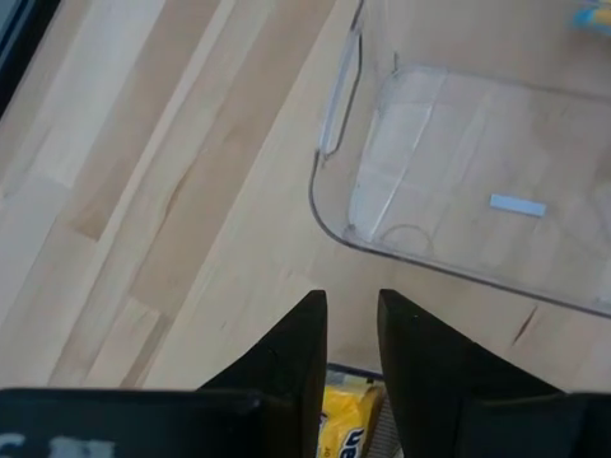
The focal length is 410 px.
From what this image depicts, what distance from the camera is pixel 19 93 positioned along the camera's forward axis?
38.2cm

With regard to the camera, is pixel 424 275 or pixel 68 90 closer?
pixel 424 275

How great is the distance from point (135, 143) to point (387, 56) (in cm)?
22.4

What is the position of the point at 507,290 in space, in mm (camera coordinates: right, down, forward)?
(147, 45, 297)

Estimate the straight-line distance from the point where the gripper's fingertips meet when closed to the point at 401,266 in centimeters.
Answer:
21.1

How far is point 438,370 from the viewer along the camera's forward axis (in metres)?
0.065

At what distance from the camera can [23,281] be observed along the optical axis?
362 mm

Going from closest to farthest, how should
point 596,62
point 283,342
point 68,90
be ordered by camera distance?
1. point 283,342
2. point 596,62
3. point 68,90

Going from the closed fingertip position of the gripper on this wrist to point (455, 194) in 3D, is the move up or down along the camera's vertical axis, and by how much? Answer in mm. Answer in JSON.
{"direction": "up", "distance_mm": 47}

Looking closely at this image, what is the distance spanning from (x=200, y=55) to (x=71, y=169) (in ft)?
0.498

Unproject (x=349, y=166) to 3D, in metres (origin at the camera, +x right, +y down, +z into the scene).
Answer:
(0.035, -0.050, 0.326)

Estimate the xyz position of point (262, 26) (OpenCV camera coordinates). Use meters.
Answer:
(-0.036, -0.172, 0.350)

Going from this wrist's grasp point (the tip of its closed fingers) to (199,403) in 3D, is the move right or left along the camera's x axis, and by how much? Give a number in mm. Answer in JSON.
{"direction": "left", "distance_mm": 21}

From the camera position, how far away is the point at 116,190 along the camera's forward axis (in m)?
0.357

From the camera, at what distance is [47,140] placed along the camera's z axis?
37.2 centimetres

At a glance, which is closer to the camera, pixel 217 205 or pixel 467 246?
pixel 467 246

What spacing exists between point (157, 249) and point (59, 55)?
20.7 centimetres

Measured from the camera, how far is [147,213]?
0.350m

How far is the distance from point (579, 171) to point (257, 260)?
0.823 ft

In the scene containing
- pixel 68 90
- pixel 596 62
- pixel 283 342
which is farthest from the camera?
pixel 68 90

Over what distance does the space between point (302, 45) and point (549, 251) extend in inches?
9.89

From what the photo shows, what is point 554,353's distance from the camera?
0.944 feet

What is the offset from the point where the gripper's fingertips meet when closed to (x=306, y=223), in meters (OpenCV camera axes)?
(-0.011, -0.025, 0.218)

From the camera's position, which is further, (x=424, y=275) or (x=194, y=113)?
(x=194, y=113)

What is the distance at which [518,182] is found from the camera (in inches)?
11.96

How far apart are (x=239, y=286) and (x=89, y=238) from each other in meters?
0.141

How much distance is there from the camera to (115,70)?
1.209 ft
